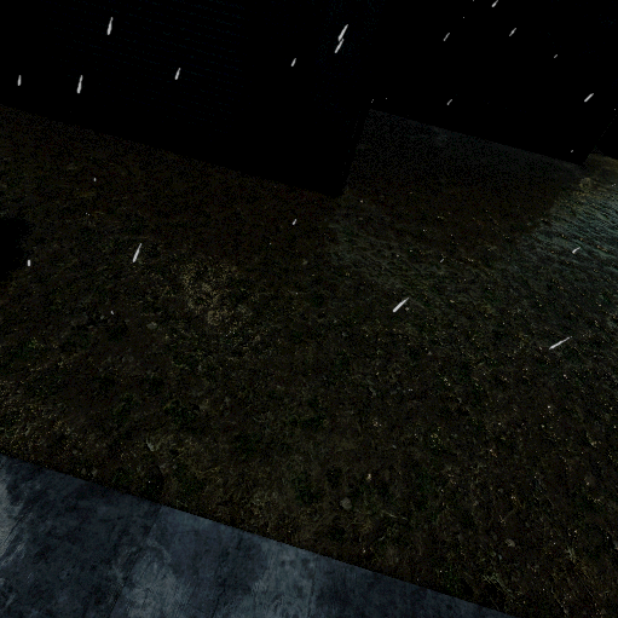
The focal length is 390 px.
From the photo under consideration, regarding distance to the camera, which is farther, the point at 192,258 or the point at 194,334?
the point at 192,258

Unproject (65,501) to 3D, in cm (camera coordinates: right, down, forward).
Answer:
(-182, 144, 287)

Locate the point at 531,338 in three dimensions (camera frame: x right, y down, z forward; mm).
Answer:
(3276, 430, 5791)

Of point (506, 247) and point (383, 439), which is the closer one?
point (383, 439)

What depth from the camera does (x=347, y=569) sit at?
295cm

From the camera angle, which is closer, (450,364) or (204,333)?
(204,333)

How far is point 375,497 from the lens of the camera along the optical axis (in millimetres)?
3545

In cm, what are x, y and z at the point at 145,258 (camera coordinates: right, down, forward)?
(-228, -70, 532)

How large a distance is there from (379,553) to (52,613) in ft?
7.61

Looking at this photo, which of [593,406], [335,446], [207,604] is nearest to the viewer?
[207,604]

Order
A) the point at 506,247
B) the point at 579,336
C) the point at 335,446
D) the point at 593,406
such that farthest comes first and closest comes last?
1. the point at 506,247
2. the point at 579,336
3. the point at 593,406
4. the point at 335,446

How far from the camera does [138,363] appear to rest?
160 inches

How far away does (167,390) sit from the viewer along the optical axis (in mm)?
3897

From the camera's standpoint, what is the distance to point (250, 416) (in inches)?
153

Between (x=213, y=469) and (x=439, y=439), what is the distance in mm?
2337

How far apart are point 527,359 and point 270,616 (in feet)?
14.8

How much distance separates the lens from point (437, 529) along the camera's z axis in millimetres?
3456

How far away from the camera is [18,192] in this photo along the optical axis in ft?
19.2

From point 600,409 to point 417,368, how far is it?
7.83ft

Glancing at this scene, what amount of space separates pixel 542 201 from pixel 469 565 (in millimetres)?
9855

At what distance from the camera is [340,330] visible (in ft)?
16.6

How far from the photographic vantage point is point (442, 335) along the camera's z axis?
541cm

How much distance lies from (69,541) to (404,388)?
3.42 meters
